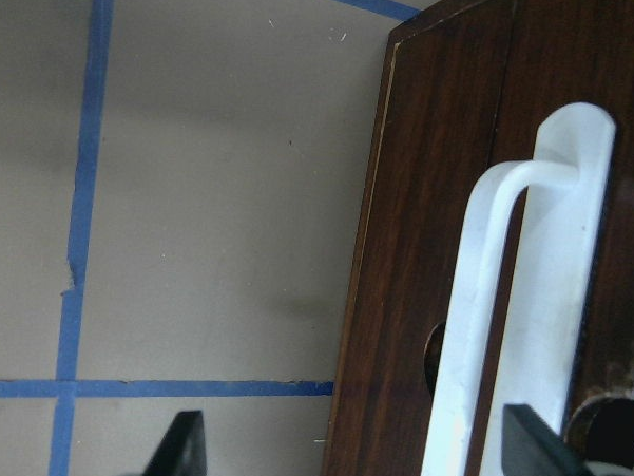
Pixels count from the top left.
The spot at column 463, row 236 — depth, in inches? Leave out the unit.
6.3
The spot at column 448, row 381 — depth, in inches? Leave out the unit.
6.3
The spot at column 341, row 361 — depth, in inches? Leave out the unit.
12.4
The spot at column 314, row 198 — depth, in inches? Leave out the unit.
12.0
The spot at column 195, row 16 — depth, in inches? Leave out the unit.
10.5
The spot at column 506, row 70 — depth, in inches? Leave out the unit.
8.0
